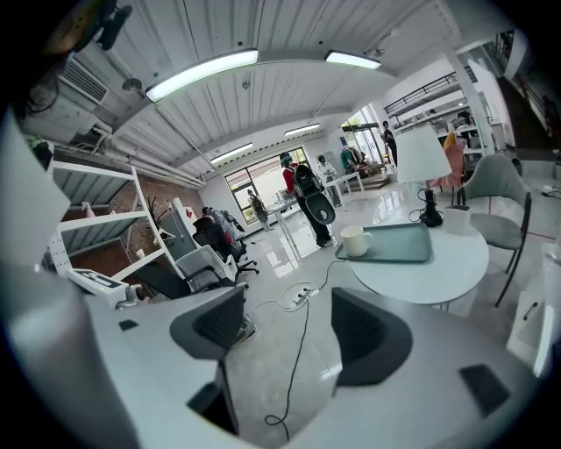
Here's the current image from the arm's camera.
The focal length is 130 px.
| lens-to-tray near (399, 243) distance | 0.4 m |
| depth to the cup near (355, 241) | 0.4 m |
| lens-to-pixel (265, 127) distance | 3.0 m |
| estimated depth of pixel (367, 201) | 3.0 m |
